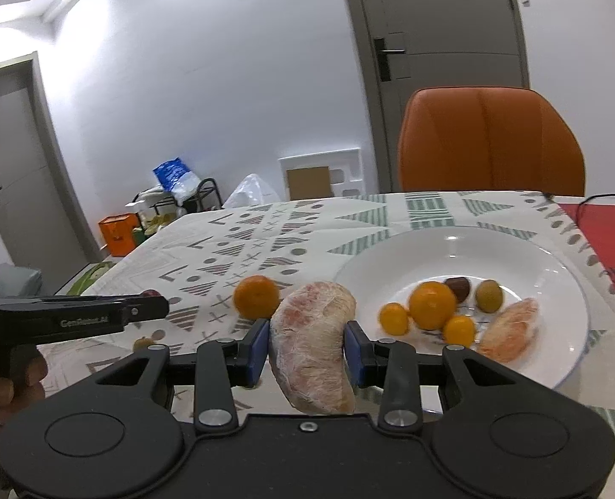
> Depth estimate for the dark fruit at (457, 288), please. I need it in mm. Just the number.
234
> What's the z-distance of the white plate at (554, 266) from the camera, in mm? Just the number.
205
> Compute the depth of the peeled pomelo segment at (312, 348) in camera coordinates. I need it in mm. Just the number.
112
> Quick one: depth of the green fruit at (489, 296), in mm? Just the number.
220
> Out of the point at (279, 238) and the orange at (256, 296), which is closer in?
orange at (256, 296)
